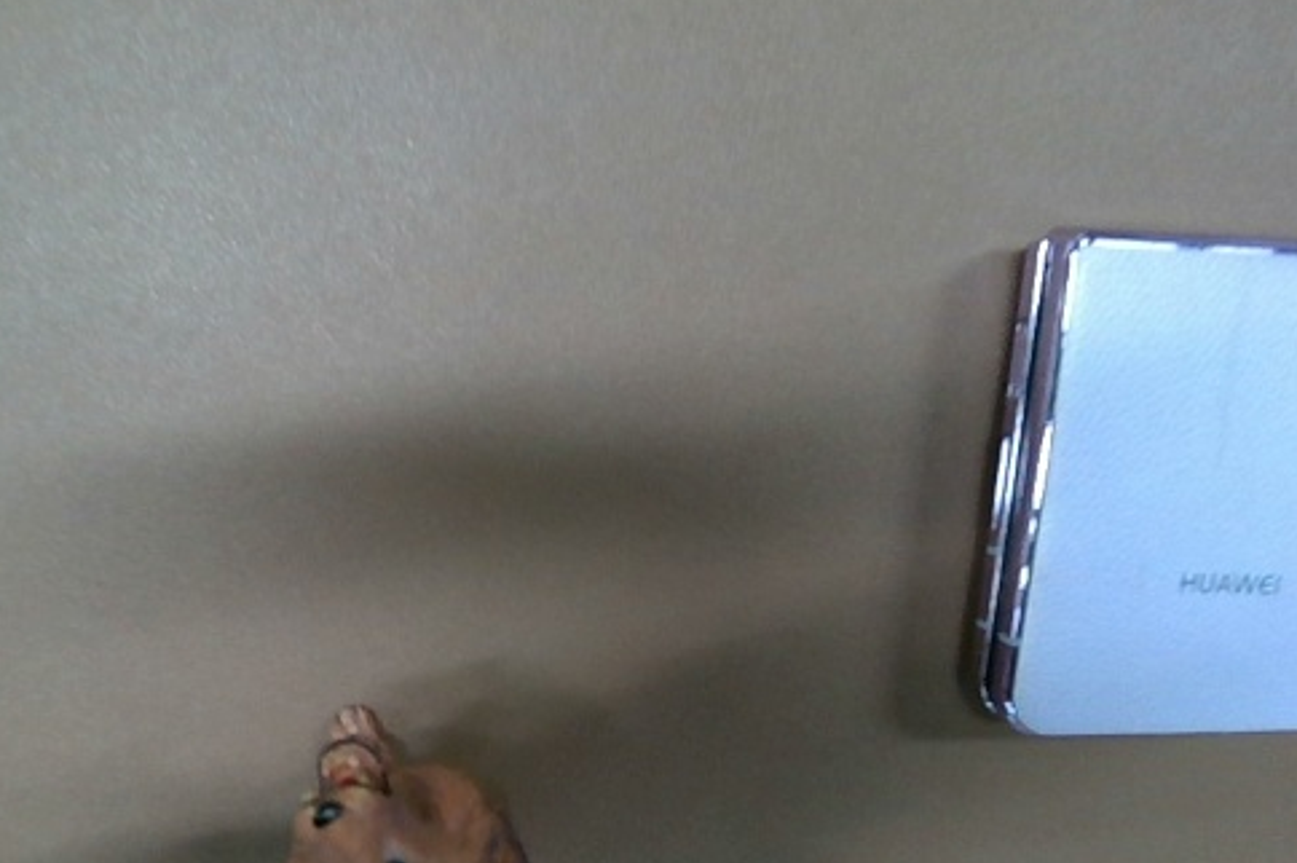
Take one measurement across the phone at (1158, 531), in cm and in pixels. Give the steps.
Actual size ≈ 8.8 cm
Opposite edges: (1158, 237), (1158, 733)
Size in pixels = 733 - 237 = 496 px
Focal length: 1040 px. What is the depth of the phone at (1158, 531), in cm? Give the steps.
Distance from the camera = focal length · actual size / size in pixels = 1040 · 8.8 / 496 = 18.5 cm
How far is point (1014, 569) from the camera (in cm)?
18.2
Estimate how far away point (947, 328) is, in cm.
18.0
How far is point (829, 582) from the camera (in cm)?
18.9
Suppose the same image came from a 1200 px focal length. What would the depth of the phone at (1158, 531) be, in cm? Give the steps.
Distance from the camera = focal length · actual size / size in pixels = 1200 · 8.8 / 496 = 21.3 cm
